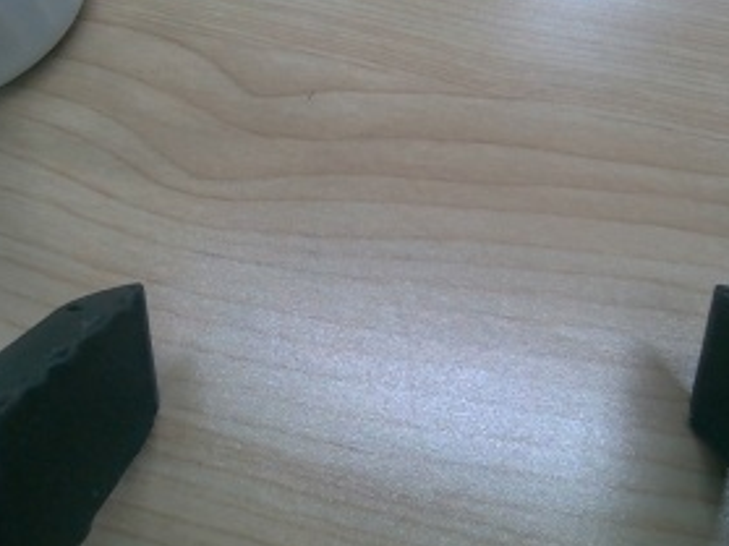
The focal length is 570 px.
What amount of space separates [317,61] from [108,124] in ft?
0.16

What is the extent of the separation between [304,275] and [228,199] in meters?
0.02

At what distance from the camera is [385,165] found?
0.398ft

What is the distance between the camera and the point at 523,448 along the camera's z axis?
95mm

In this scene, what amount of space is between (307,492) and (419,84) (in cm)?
9.1

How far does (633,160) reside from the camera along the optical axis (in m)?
0.12

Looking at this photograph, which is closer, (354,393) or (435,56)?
(354,393)

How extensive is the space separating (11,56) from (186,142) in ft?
0.14

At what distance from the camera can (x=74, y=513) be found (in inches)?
2.61

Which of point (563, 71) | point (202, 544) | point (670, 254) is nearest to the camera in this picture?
point (202, 544)

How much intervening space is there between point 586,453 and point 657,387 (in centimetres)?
1.8

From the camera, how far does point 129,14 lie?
14.4 centimetres

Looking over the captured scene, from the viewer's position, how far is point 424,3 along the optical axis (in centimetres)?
14.4

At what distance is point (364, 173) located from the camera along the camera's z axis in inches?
4.74

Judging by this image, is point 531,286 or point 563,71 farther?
point 563,71

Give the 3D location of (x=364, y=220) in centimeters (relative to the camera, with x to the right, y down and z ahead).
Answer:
(0.0, -1.1, 11.5)

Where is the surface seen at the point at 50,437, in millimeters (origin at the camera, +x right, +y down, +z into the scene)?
(-34, 18, 62)

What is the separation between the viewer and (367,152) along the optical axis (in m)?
0.12

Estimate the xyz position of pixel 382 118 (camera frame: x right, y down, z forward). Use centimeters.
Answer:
(0.4, -3.4, 12.7)

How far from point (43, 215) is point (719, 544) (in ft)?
0.45

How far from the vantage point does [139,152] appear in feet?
0.41

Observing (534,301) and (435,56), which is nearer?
(534,301)

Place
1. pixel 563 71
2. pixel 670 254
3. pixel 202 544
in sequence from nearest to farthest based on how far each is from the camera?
1. pixel 202 544
2. pixel 670 254
3. pixel 563 71
